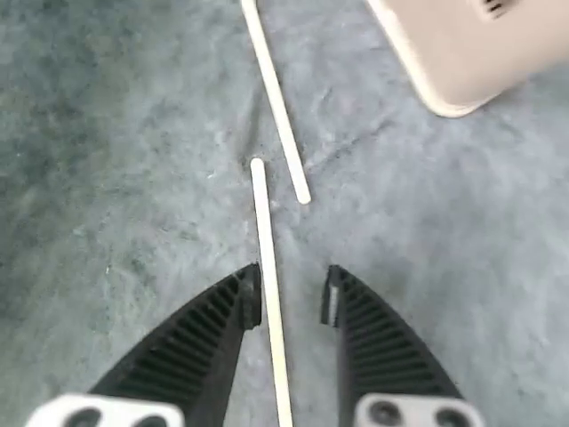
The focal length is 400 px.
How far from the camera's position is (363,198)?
19.6 centimetres

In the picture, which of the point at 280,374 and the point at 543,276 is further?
the point at 543,276

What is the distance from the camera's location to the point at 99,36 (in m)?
0.180

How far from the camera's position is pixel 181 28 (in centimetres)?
18.7

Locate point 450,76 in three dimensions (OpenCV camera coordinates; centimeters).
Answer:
(7.3, -6.3, 18.6)

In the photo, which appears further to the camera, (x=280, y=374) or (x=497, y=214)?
(x=497, y=214)

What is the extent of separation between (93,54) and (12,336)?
126 millimetres

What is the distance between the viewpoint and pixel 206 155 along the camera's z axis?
0.184 meters

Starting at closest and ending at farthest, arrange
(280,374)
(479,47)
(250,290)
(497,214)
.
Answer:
1. (250,290)
2. (479,47)
3. (280,374)
4. (497,214)

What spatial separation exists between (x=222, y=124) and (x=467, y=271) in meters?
0.140

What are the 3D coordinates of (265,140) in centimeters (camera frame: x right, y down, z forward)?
(-1.3, -3.5, 18.9)

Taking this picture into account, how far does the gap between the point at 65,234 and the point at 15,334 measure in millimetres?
45

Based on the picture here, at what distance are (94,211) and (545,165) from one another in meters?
0.226

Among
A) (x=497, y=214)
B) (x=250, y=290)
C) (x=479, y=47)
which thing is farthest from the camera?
(x=497, y=214)

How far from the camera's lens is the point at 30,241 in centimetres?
16.9

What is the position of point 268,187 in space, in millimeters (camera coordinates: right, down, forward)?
(-11, -13, 188)

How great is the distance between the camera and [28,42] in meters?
0.175

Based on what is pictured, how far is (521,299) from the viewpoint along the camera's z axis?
206mm

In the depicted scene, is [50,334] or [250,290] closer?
[250,290]

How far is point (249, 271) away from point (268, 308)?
6.3 cm

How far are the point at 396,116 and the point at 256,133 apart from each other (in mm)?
72

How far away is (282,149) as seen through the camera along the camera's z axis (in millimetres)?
190

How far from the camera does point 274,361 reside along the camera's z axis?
18.3 cm
